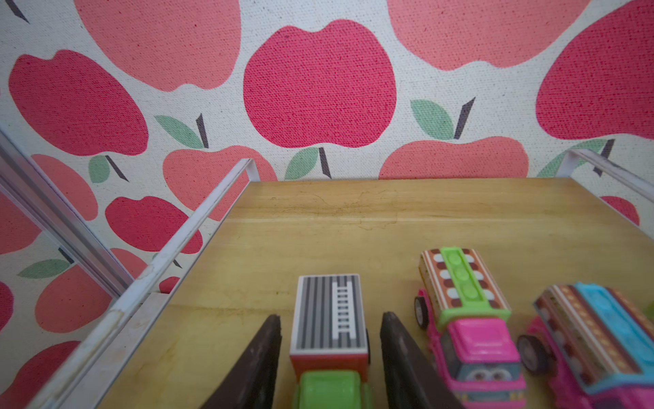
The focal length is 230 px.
**Question:** Is the green tank located at (x=467, y=311) farther from the right or left edge of the photo?
**Answer:** left

**Question:** To make the centring error on the green tank located at (x=467, y=311) worse, should the camera be rotated left or right?
**Answer:** left

